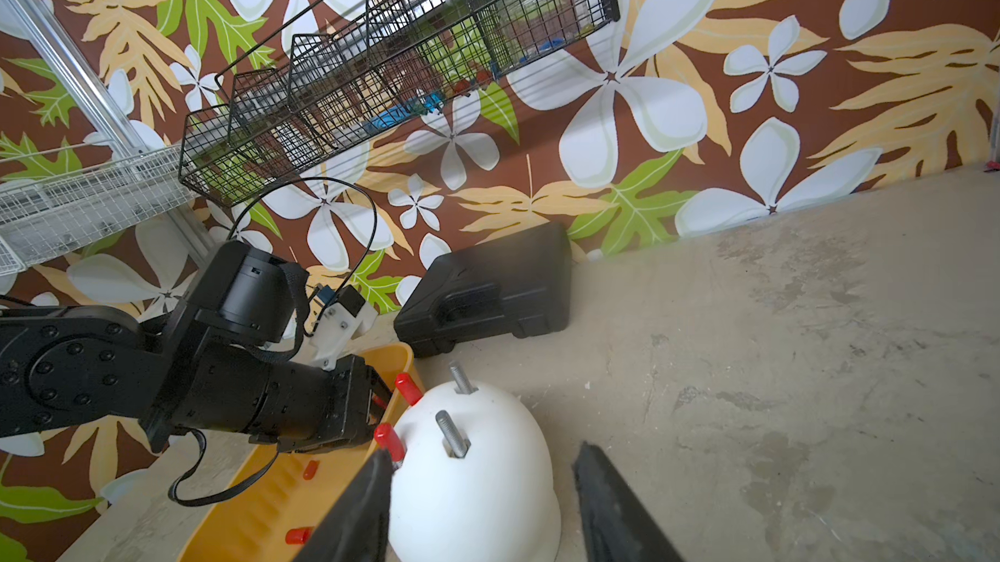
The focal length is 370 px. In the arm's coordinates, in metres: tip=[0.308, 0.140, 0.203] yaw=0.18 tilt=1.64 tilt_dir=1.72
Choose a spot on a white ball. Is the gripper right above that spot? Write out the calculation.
White ball: at (475, 514)
Where the gripper would land: below the image
Gap right in the image ≈ -0.050 m
Gap up in the image ≈ 0.070 m
Image right, in the arm's axes = (cos(yaw), sin(yaw)) = (cos(0.18), sin(0.18)) = (0.984, 0.179)
Image up, in the arm's axes = (-sin(yaw), cos(yaw)) = (-0.179, 0.984)
Move = gap right * image right + gap up * image up = -0.050 * (0.984, 0.179) + 0.070 * (-0.179, 0.984) = (-0.062, 0.060) m
Target = tip + move = (0.308, 0.140) + (-0.062, 0.060) = (0.246, 0.200) m
Length of the move = sqrt((-0.062)^2 + 0.060^2) = 0.086 m
Lined up (within 0.02 m)? 0.086 >= 0.02, so no
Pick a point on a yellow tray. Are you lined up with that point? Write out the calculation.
Yellow tray: at (237, 551)
Where the gripper would land: below the image
Gap right in the image ≈ -0.308 m
Gap up in the image ≈ 0.144 m
Image right, in the arm's axes = (cos(yaw), sin(yaw)) = (cos(0.18), sin(0.18)) = (0.984, 0.179)
Image up, in the arm's axes = (-sin(yaw), cos(yaw)) = (-0.179, 0.984)
Move = gap right * image right + gap up * image up = -0.308 * (0.984, 0.179) + 0.144 * (-0.179, 0.984) = (-0.329, 0.087) m
Target = tip + move = (0.308, 0.140) + (-0.329, 0.087) = (-0.021, 0.227) m
Length of the move = sqrt((-0.329)^2 + 0.087^2) = 0.340 m
Lined up (within 0.02 m)? 0.340 >= 0.02, so no
